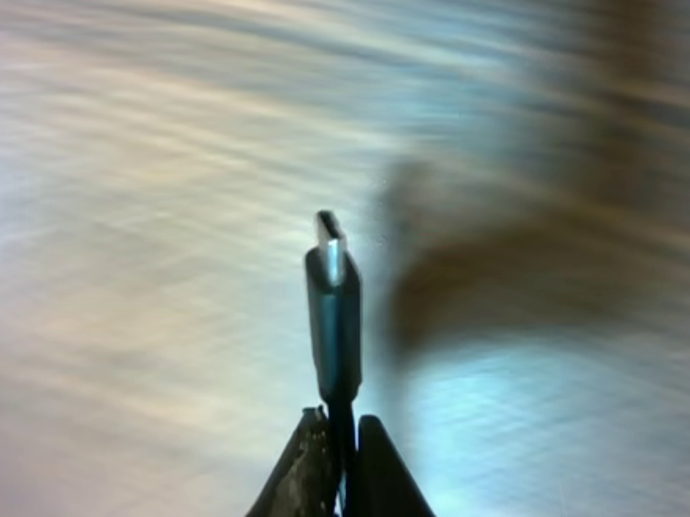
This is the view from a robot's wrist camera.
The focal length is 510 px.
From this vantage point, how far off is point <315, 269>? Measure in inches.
3.6

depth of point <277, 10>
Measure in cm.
7.7

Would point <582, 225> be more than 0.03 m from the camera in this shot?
yep

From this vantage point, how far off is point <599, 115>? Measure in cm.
7.0

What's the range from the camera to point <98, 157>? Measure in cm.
10.0

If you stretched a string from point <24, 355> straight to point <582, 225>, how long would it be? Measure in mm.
141

